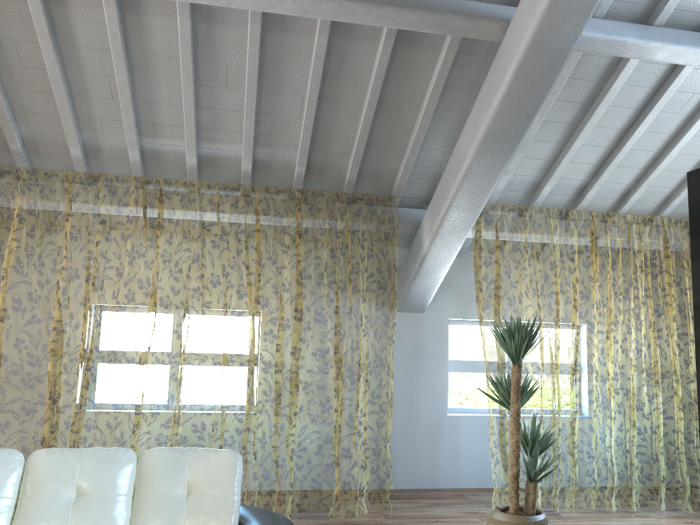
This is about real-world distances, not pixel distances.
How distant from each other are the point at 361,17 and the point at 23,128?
266 cm

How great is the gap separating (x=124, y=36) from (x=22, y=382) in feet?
26.0

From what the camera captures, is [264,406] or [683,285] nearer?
[264,406]

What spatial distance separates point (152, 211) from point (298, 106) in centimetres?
685

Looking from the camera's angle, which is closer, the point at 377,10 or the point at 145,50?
the point at 377,10

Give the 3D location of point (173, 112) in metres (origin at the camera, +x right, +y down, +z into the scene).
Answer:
(-1.28, -1.09, 4.40)

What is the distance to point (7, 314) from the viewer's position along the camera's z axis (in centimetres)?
1005

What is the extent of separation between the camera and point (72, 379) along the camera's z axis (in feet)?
32.2

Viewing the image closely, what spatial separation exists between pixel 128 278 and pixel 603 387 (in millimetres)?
8837

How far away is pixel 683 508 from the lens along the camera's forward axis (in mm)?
10463

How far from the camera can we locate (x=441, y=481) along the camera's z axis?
5.74 meters

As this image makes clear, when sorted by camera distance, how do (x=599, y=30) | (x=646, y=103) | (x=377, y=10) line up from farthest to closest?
(x=646, y=103), (x=599, y=30), (x=377, y=10)

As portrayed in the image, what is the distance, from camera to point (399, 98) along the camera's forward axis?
440 cm

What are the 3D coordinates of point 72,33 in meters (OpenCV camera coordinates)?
(-1.75, -1.44, 3.83)

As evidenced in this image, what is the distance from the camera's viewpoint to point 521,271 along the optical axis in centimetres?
1145

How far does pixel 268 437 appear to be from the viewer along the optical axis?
32.8 ft

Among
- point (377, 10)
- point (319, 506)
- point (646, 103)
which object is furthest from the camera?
point (319, 506)

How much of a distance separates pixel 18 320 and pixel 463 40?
29.7 feet

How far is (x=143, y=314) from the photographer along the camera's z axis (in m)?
10.5

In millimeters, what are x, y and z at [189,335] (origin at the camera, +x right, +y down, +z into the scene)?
(-2649, 1203, 10016)

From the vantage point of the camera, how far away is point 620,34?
3782 mm

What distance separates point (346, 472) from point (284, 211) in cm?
450

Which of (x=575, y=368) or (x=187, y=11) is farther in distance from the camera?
(x=575, y=368)
